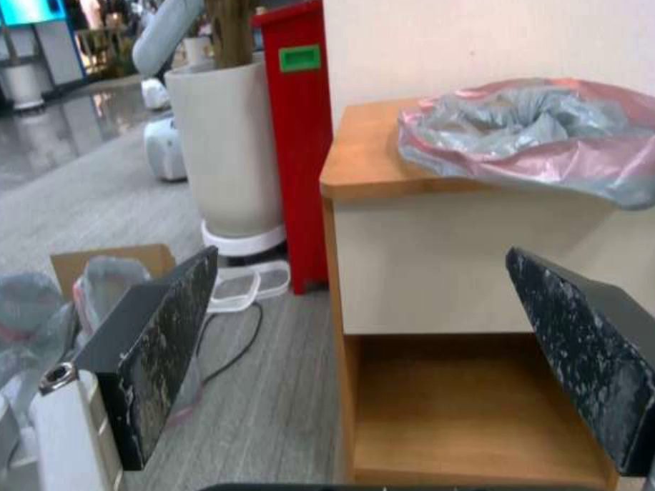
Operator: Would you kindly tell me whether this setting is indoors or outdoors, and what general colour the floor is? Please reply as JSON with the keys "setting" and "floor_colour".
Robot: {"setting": "indoors", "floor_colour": "grey"}
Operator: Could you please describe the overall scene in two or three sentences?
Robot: The view looks between two dark, scuffed gripper fingers toward a wooden cabinet with a pale front panel and an open shelf, topped by a crumpled plastic bag in grey and pink. To the left are a tall red bin-like object, a large whitish planter holding a trunk, and more plastic bags beside some cardboard. A shiny floor and other indoor furnishings appear blurred in the background.
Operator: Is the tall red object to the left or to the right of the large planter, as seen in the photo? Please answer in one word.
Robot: Right
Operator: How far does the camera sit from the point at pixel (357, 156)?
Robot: 428 millimeters.
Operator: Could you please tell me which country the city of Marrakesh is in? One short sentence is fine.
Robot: Marrakesh is in Morocco.
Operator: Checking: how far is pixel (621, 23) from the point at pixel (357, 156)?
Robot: 529 millimeters.
